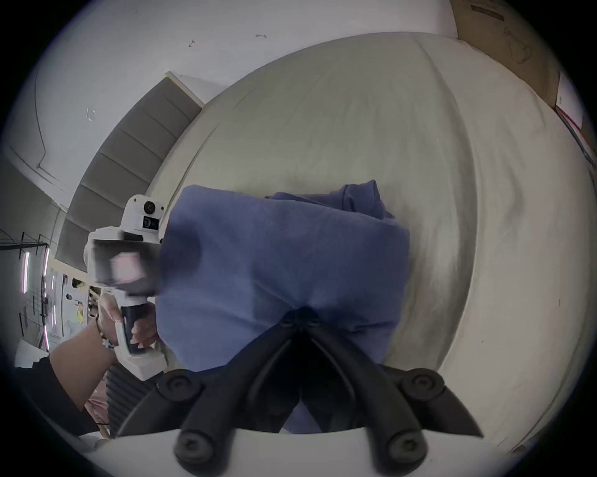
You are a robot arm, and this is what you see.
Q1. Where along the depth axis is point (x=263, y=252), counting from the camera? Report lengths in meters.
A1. 0.111 meters

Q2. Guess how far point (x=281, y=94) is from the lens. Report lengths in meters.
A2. 0.275 meters

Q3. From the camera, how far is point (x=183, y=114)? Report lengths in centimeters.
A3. 72.2 centimeters

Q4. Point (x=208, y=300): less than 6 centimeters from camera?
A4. No

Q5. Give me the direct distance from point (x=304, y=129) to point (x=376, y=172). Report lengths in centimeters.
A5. 11.5 centimeters

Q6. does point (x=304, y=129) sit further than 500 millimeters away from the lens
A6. No

